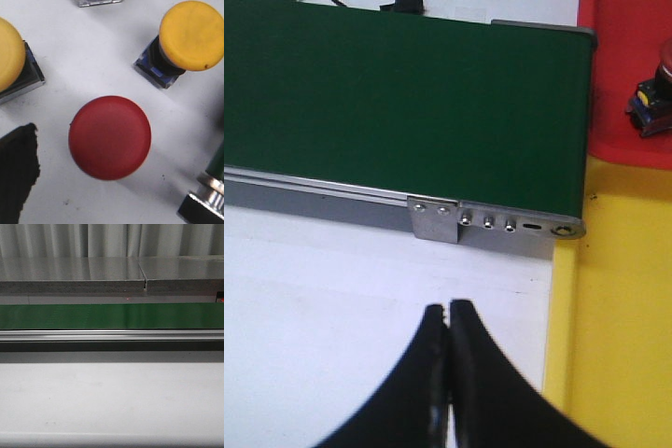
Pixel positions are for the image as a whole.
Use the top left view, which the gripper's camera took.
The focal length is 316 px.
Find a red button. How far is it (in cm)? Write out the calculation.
Position in the image: (109, 137)
Edge pixels: (109, 95), (109, 180)
Size in the image = 180 - 95 = 85 px
Physical size ~ 3.9 cm
Depth = focal length * physical size / size in the image = 316 * 3.9 / 85 = 14.5 cm
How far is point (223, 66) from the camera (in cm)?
24.7
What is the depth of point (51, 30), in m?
0.22
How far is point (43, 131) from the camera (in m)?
0.21
